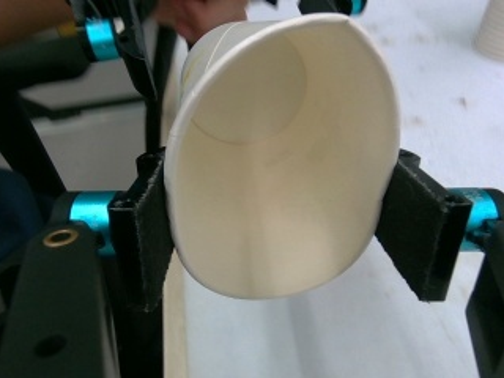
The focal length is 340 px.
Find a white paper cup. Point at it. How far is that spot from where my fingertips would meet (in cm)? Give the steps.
Where the fingertips would meet: at (274, 208), depth ≈ 11.2 cm
White paper cup: at (282, 144), depth ≈ 13.9 cm
Ahead = object depth − fingertip depth = 13.9 − 11.2 = 2.7 cm
Right of the fingertips ≈ 0.6 cm
Down from the fingertips ≈ -2.5 cm
Distance = √(ahead² + right² + down²) = √(2.7² + 0.6² + (-2.5)²) = 3.7 cm
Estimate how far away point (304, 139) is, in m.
0.131
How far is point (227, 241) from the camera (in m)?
0.104
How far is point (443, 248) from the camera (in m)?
0.076
